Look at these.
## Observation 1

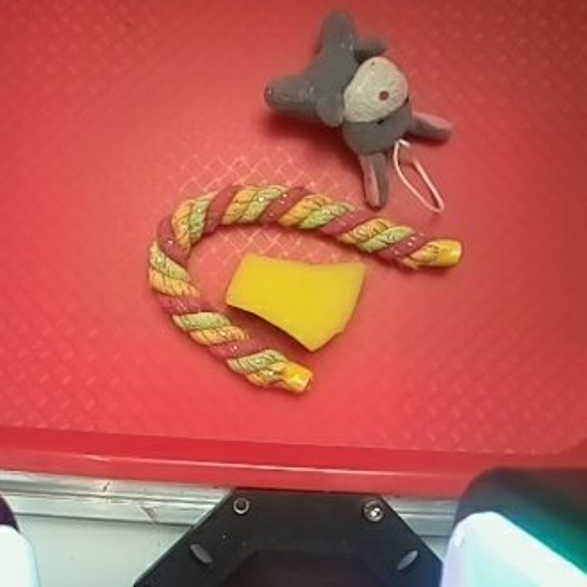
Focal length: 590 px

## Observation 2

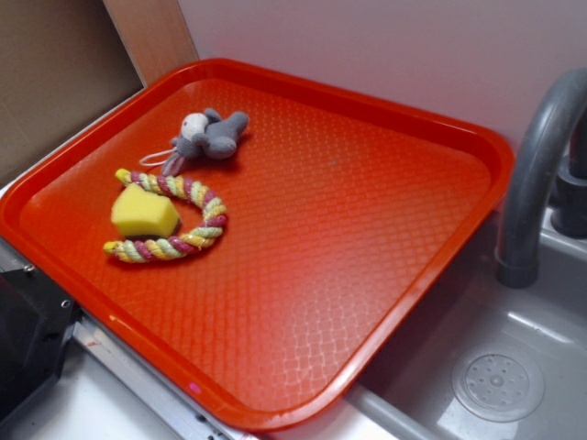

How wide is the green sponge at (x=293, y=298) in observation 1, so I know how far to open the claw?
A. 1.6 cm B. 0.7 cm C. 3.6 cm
C

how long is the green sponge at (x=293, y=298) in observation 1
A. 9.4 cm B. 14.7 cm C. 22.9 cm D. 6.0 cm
D

